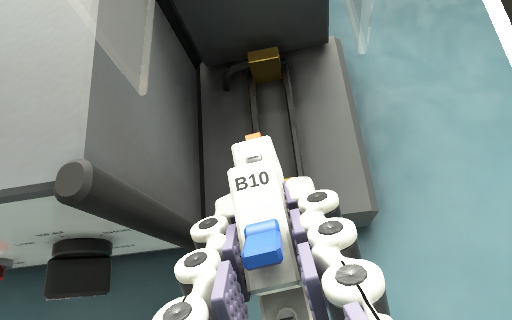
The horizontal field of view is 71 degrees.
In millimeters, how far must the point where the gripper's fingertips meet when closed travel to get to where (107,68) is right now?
98

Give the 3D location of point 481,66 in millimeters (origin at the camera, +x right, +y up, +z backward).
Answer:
(177, 73, -283)

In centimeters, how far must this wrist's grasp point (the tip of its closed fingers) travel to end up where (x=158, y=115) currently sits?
10.0

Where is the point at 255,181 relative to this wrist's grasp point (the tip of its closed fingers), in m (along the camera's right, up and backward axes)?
(-0.006, 0.020, 0.018)

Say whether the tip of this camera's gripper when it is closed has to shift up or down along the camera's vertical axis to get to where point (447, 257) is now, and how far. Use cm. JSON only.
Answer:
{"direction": "down", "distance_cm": 3.7}

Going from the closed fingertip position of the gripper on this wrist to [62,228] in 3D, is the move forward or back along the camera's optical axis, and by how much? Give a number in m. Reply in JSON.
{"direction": "forward", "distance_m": 0.032}

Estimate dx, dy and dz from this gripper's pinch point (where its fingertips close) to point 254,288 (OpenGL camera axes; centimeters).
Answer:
(-0.6, -1.4, 3.0)

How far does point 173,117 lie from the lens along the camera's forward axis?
0.23 meters

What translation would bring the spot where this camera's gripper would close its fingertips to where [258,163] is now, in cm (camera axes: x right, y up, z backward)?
(-0.5, 2.6, 1.5)

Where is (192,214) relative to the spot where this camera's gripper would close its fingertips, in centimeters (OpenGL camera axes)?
(-4.7, -0.8, -9.0)

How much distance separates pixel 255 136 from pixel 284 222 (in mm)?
63

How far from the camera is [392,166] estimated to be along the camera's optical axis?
26.7 centimetres

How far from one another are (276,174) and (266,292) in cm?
4.1

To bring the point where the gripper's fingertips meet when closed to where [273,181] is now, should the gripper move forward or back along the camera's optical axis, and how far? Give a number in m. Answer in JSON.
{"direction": "back", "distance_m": 0.019}

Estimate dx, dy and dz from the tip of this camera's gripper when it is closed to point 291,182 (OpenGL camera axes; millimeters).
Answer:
(10, 18, -6)

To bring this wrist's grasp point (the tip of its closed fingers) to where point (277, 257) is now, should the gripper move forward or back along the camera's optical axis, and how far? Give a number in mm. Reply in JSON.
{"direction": "back", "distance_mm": 42}

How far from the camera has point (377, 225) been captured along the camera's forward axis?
254mm

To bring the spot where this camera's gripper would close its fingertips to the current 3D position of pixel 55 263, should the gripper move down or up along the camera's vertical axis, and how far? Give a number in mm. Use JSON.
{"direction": "down", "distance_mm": 30}

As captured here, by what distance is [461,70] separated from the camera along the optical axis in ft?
0.93
